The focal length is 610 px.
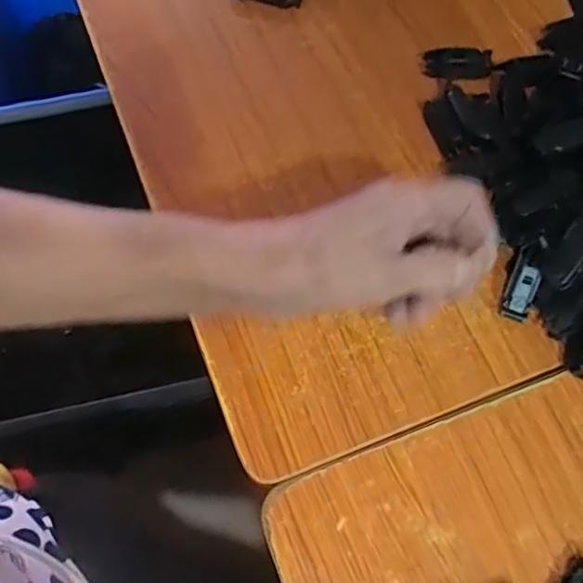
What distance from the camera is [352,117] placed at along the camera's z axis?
43.3cm

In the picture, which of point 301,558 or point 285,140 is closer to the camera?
point 301,558

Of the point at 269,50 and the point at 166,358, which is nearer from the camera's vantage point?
the point at 269,50

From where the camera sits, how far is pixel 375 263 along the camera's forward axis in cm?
26.8

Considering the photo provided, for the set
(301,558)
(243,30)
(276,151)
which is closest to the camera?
(301,558)

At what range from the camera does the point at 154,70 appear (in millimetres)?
460

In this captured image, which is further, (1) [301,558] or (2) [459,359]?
(2) [459,359]

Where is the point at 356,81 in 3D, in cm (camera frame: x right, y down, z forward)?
(4.9, -15.6, 45.0)

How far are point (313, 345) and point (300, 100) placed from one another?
18.3 cm

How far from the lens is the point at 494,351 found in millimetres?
371

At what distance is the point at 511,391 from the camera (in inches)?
14.24

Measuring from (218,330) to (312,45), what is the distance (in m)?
0.237

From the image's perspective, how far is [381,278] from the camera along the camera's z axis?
0.896 ft

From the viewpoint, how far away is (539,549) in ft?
1.083

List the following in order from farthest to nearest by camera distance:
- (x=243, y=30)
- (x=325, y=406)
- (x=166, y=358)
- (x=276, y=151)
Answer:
(x=166, y=358) > (x=243, y=30) > (x=276, y=151) > (x=325, y=406)

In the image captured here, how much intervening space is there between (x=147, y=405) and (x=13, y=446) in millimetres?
149

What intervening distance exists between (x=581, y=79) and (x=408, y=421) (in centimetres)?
26.4

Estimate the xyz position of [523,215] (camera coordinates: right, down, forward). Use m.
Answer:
(0.143, -0.047, 0.373)

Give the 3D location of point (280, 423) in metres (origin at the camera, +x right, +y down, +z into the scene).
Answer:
(-0.006, 0.078, 0.356)

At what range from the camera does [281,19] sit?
470mm

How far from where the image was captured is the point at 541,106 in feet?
1.374

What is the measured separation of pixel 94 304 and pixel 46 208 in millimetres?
51

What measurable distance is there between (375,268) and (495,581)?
0.189 meters
